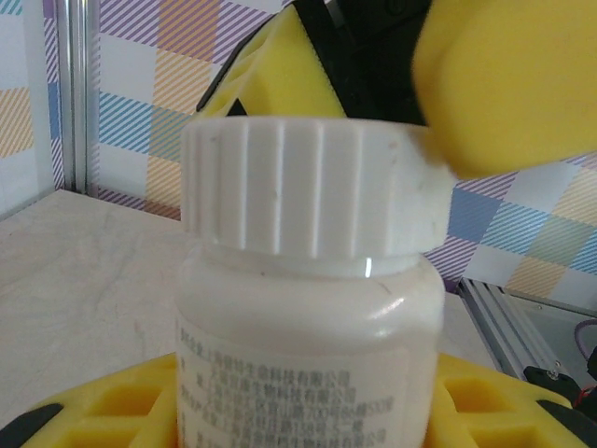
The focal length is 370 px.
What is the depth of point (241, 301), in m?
0.048
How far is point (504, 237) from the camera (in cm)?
65.5
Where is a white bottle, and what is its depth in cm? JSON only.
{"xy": [310, 301], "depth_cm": 4.7}
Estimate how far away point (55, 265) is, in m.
0.453
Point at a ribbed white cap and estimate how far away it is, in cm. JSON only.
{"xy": [322, 189], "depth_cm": 4.2}
